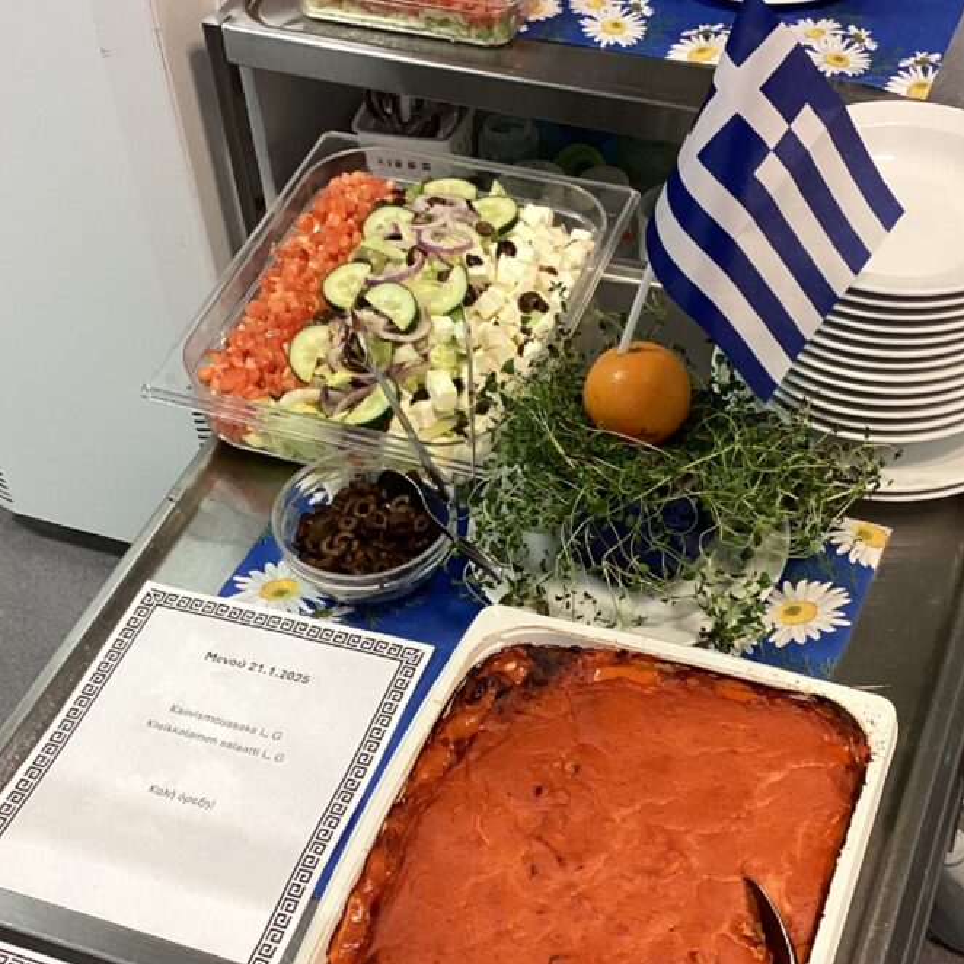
The clear plastic salad container seen at [401, 169] has a width of 0.29 m.
The camera sees the clear plastic salad container seen at [401, 169] at a depth of 1.94 m.
